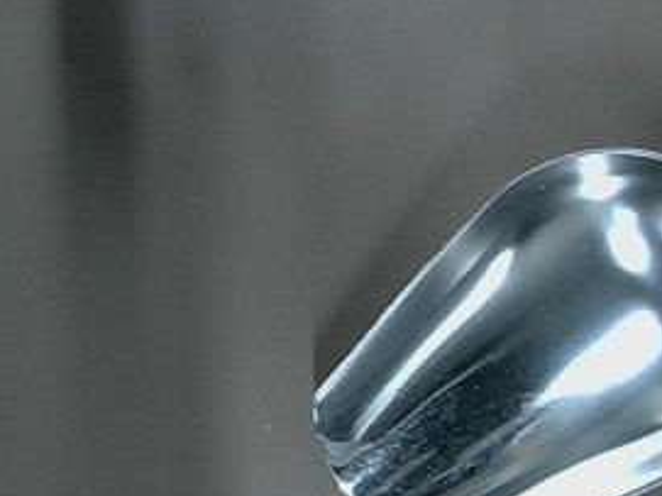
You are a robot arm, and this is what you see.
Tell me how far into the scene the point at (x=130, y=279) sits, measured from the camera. 36.7 cm
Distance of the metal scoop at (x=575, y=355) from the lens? 34.1 cm
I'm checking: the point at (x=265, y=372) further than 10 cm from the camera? yes
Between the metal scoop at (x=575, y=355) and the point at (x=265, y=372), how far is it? 9.8 cm
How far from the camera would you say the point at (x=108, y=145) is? 37.0 cm
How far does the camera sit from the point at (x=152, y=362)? 36.5 cm
